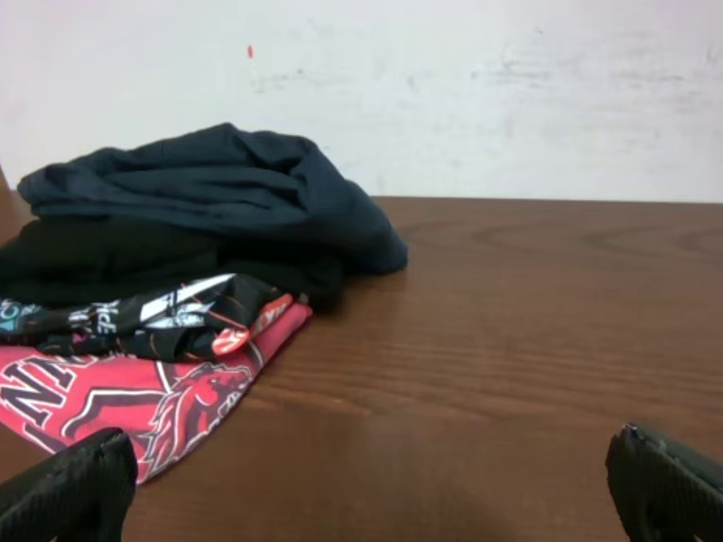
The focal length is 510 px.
Q: depth check: the white wall at (496, 87) beyond the dark navy garment at (216, 190)?
A: yes
Q: Estimate the true distance between the spot at pixel (181, 22) and the white wall at (496, 87).
A: 354 mm
Q: Please estimate how far the spot at pixel (198, 354) lies from the dark navy garment at (216, 190).
A: 114 mm
Q: Tell me the distance between the camera and the spot at pixel (669, 93).
A: 524 mm
Q: distance camera the spot at pixel (181, 22)
A: 559 mm
Q: Which one is closer to the lens, the spot at pixel (198, 354) or the spot at pixel (185, 69), in this image?
A: the spot at pixel (198, 354)
